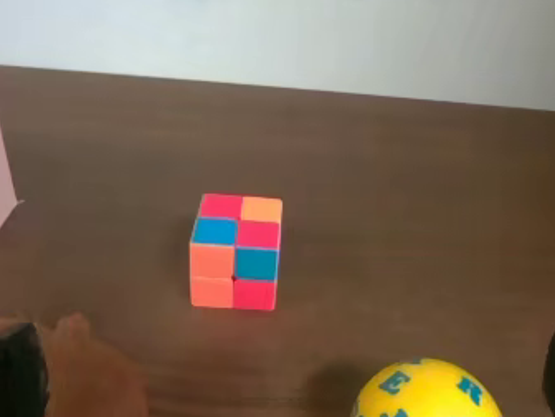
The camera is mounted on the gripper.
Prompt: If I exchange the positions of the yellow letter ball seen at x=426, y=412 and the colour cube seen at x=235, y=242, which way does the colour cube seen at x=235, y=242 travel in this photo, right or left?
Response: Right.

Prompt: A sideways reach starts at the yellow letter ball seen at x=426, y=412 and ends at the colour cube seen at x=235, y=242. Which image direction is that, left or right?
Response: Left.

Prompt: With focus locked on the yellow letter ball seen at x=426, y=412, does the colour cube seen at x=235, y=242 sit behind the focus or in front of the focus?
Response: Behind the focus.

